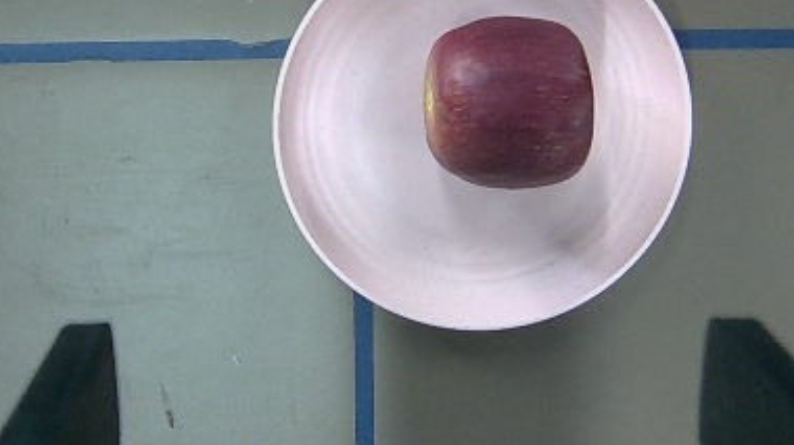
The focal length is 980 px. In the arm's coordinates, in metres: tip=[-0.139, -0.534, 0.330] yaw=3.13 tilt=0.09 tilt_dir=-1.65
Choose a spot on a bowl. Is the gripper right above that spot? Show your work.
Bowl: at (452, 253)
Spot straight below the gripper: (372, 112)
Error right in the image ≈ 0.039 m
Error up in the image ≈ -0.073 m
Image right, in the arm's axes = (cos(yaw), sin(yaw)) = (cos(3.13), sin(3.13)) = (-1.000, 0.012)
Image up, in the arm's axes = (-sin(yaw), cos(yaw)) = (-0.012, -1.000)
Move = error right × image right + error up × image up = 0.039 × (-1.000, 0.012) + (-0.073) × (-0.012, -1.000) = (-0.038, 0.073) m
New position = tip + move = (-0.139, -0.534) + (-0.038, 0.073) = (-0.177, -0.461) m
Distance to move = √((-0.038)² + 0.073²) = 0.082 m
Lined up (within 0.02 m)? 0.082 ≥ 0.02, so no
